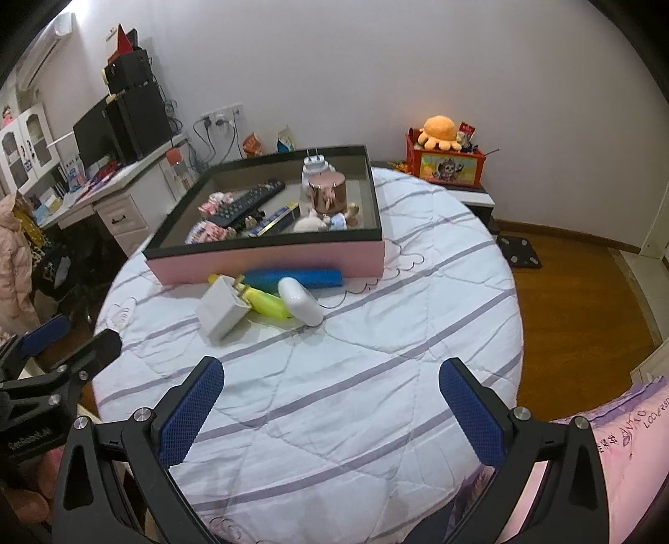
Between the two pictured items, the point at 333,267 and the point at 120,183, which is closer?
the point at 333,267

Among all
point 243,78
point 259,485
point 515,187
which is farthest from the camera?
point 515,187

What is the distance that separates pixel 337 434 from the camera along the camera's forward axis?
0.17 metres

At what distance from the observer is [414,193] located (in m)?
0.35

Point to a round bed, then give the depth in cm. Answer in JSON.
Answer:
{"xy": [335, 419], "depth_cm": 17.5}

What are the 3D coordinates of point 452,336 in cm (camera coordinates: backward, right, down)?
(-20.8, 10.8, 4.4)

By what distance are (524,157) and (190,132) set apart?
1.83 metres

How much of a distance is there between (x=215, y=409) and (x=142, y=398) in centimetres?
9.1

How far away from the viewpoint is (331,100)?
957mm

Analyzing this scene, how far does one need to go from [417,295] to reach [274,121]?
120.5cm

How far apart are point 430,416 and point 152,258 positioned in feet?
1.10

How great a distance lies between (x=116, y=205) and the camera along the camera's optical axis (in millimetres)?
811

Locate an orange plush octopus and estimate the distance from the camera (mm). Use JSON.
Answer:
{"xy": [441, 132], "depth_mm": 842}

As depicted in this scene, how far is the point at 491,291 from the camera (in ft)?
0.76

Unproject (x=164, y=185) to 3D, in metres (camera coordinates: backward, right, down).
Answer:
(-1.004, -0.806, -0.499)

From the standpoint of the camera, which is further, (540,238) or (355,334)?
(540,238)

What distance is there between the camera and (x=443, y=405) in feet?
0.56

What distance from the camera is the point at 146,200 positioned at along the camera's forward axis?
89.5cm

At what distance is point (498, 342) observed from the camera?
0.20 meters
